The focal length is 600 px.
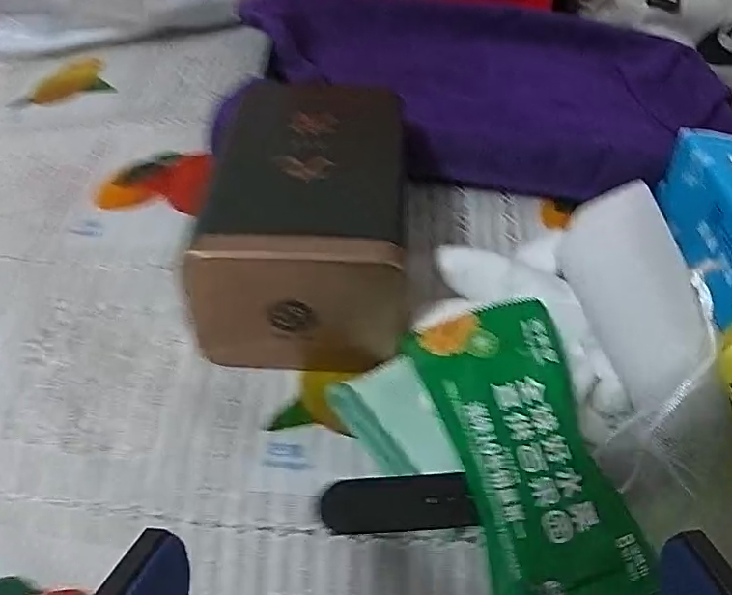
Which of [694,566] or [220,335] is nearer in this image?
[694,566]

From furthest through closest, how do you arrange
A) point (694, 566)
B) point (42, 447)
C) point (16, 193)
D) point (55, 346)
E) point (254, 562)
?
point (16, 193)
point (55, 346)
point (42, 447)
point (254, 562)
point (694, 566)

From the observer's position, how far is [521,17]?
0.438 m

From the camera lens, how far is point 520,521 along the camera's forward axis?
0.171m

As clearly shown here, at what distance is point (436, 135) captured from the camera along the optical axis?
29.5 cm

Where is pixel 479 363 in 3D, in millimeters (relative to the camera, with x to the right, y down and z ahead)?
(40, 23, 205)

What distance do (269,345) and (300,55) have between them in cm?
26.3

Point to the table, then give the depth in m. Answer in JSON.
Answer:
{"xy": [68, 375], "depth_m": 0.228}

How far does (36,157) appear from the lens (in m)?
0.332

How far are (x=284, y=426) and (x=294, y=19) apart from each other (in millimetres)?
323

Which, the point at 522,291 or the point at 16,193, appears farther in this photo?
the point at 16,193

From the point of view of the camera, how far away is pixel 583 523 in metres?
0.167

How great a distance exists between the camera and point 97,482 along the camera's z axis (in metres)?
0.197

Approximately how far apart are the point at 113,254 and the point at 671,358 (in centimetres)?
25.0

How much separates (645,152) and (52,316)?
31.7cm

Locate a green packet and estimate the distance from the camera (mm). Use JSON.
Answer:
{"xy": [531, 470], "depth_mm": 180}

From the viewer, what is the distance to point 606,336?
0.605ft

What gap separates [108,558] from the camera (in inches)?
7.02

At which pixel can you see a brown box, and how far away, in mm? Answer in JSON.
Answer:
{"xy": [296, 239], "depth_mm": 198}

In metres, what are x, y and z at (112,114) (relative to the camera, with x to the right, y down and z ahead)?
(-0.172, -0.126, 0.363)
